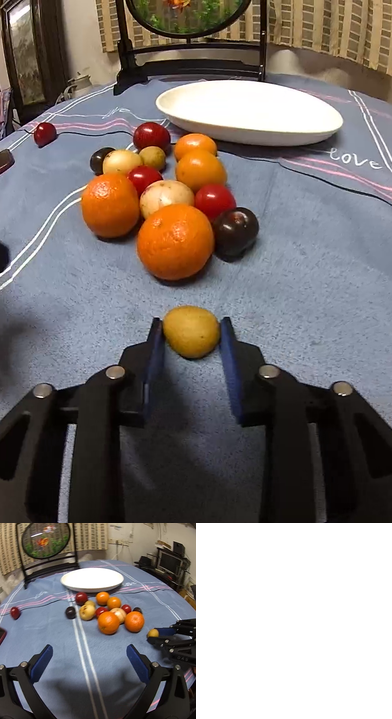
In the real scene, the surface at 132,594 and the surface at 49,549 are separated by 50.7 centimetres, point to point.
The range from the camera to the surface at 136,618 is 18.1 centimetres.
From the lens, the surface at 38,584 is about 38.4 centimetres away.
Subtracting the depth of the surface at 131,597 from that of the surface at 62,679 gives -16.6 centimetres.
